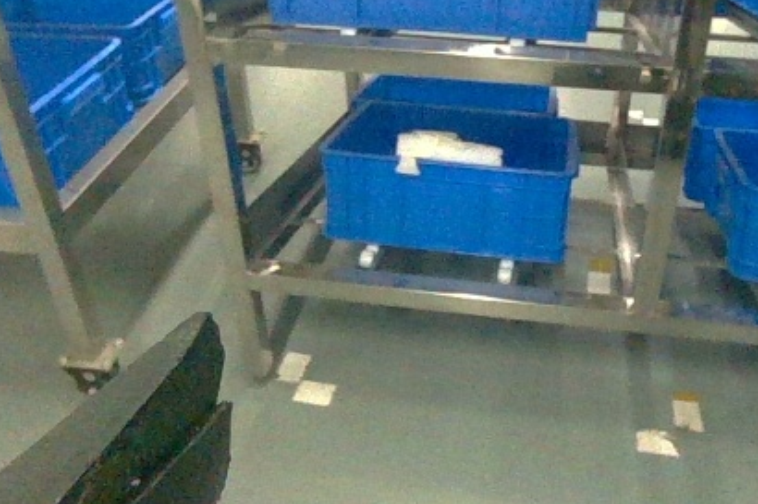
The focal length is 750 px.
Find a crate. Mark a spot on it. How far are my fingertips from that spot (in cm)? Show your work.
Where the fingertips would meet: at (534, 323), depth ≈ 10.0 cm
Crate: at (464, 209), depth ≈ 124.2 cm
Ahead = object depth - fingertip depth = 124.2 - 10.0 = 114.2 cm
Right of the fingertips ≈ -1.5 cm
Down from the fingertips ≈ 6.9 cm
Straight-line distance = √(ahead² + right² + down²) = √(114.2² + (-1.5)² + 6.9²) = 114.4 cm
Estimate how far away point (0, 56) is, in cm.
99.4
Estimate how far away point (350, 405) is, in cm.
132.5
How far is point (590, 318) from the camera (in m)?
1.167
